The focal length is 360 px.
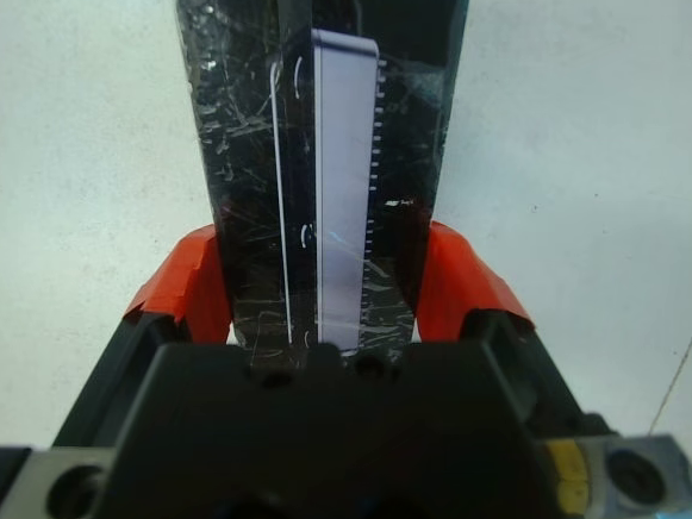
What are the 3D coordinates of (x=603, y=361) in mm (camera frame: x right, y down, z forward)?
(121, 48, 175)

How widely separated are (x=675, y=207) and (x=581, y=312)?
0.197 ft

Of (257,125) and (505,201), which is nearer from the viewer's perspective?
(257,125)

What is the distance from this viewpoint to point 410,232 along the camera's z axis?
10.2cm

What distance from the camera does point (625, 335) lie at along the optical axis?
0.569ft

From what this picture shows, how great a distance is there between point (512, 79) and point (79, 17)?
0.531 feet

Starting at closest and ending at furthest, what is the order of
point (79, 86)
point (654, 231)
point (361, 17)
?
point (361, 17) < point (79, 86) < point (654, 231)

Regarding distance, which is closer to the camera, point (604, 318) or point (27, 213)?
point (27, 213)

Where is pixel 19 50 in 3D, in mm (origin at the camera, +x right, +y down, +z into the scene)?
(-118, -76, 120)

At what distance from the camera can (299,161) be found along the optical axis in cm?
8.9

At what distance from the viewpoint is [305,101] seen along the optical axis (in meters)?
0.083

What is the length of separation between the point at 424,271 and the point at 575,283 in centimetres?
9.6

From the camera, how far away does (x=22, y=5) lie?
117mm

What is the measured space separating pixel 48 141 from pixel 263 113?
10.3cm

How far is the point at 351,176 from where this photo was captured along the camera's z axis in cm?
9.3

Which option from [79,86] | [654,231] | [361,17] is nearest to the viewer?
[361,17]

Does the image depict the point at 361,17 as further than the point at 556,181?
No

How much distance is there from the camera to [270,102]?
82 mm

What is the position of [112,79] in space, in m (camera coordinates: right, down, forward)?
(-0.085, -0.066, 0.126)

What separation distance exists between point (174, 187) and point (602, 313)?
193mm

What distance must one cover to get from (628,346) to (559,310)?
0.138ft

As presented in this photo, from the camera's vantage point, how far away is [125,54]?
125 mm

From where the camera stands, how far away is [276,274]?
10.5 centimetres
